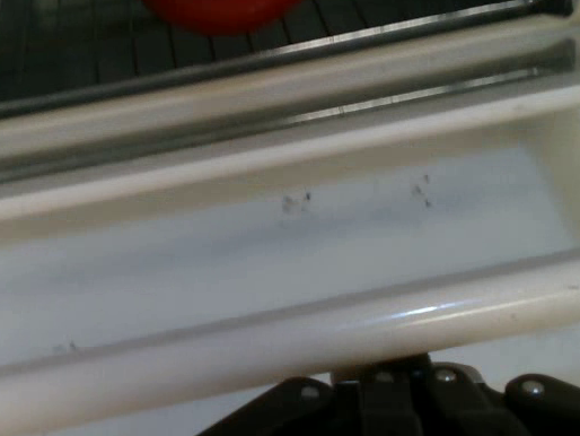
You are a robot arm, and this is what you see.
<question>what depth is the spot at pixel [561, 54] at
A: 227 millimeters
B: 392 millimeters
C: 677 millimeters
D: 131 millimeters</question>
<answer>B: 392 millimeters</answer>
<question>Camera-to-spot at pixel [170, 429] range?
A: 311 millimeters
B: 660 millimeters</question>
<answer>A: 311 millimeters</answer>
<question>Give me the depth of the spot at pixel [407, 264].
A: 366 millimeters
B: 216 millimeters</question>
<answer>A: 366 millimeters</answer>
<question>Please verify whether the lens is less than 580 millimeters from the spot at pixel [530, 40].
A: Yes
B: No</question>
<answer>A: Yes</answer>
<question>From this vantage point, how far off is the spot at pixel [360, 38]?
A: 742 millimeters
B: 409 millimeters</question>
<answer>B: 409 millimeters</answer>
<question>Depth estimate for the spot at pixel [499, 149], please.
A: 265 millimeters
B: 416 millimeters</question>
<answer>B: 416 millimeters</answer>
